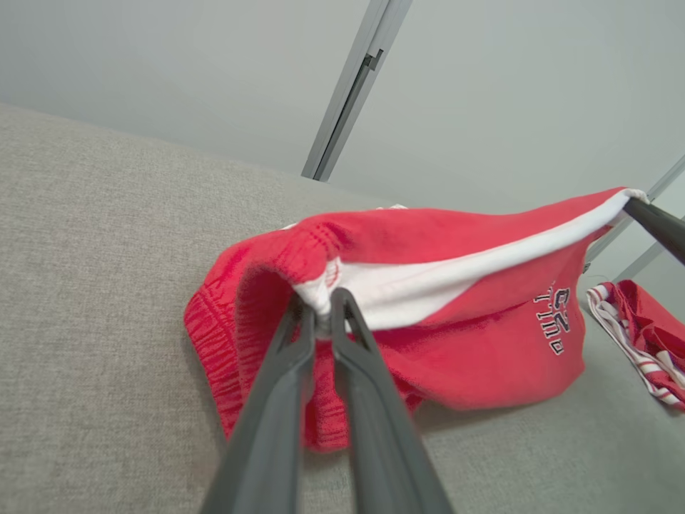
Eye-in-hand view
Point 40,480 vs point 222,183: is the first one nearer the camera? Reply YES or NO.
YES.

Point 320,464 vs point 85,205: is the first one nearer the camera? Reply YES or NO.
YES.

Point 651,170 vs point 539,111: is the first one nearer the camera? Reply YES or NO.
NO.

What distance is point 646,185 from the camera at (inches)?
Roughly 41.8 inches from the viewpoint.

